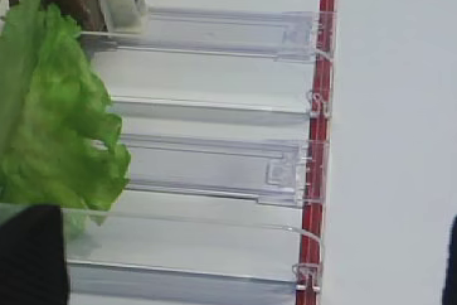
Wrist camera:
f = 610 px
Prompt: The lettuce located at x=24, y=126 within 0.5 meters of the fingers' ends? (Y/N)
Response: Y

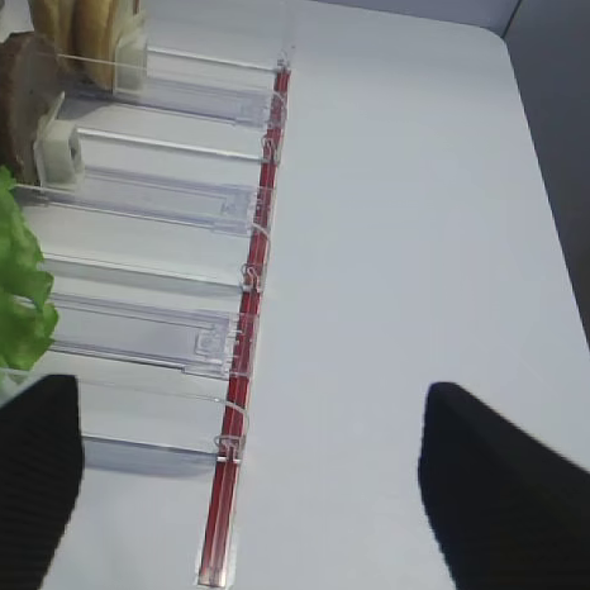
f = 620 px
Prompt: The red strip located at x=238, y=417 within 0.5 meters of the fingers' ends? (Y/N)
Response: Y

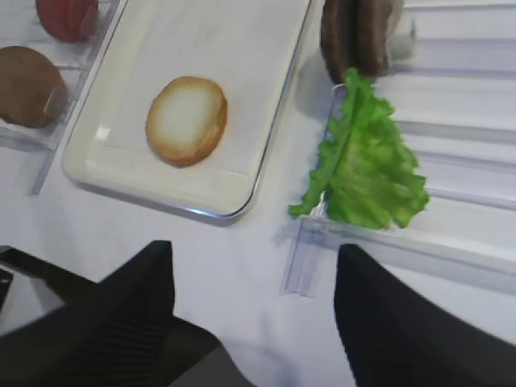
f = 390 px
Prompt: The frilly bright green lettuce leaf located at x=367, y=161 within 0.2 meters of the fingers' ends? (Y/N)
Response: Y

